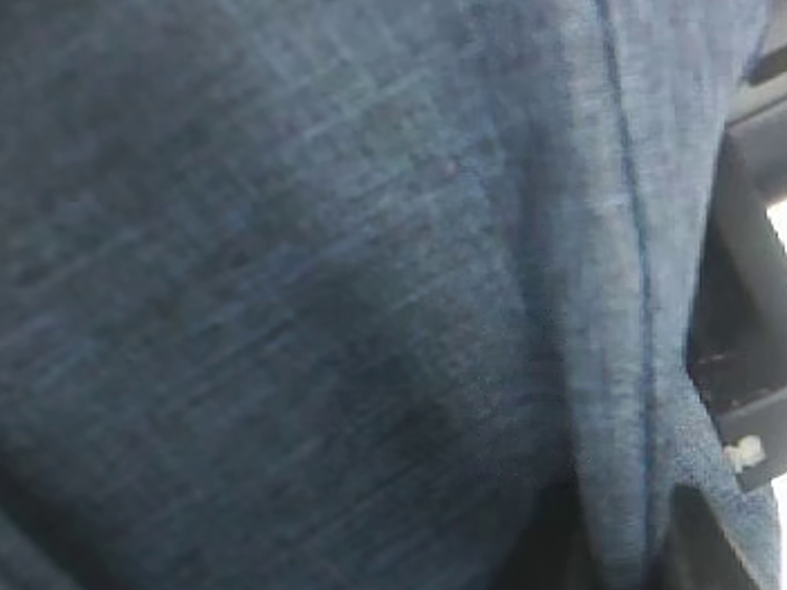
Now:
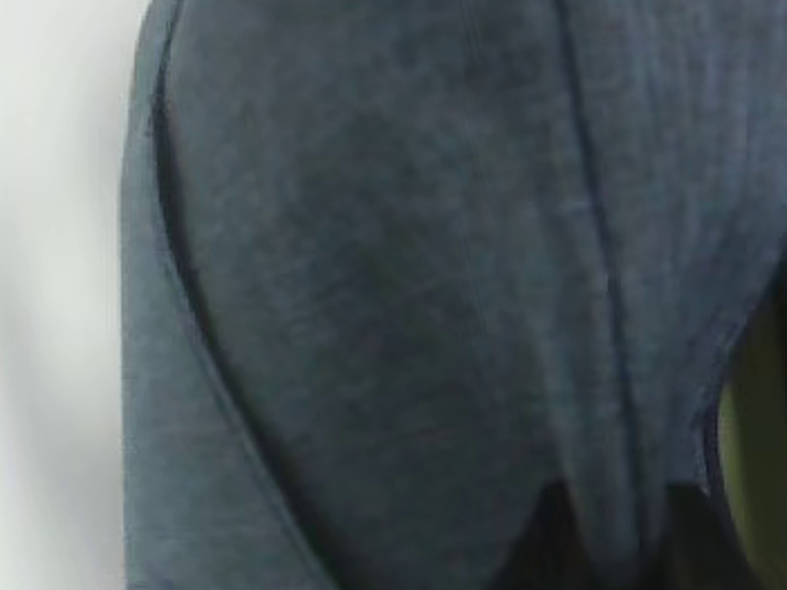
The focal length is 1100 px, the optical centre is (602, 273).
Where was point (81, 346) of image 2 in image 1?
out of view
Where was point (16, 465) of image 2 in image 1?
out of view
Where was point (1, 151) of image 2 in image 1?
out of view
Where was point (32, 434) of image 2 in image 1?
out of view
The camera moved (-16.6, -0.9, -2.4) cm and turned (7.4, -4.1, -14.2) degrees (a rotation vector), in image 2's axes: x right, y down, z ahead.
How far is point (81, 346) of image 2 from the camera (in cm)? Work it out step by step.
Same point in image 1: out of view, so can't triangulate
Estimated depth ≈ 27.7 cm
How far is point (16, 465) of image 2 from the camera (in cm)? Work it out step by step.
Same point in image 1: out of view, so can't triangulate
Estimated depth ≈ 27.2 cm
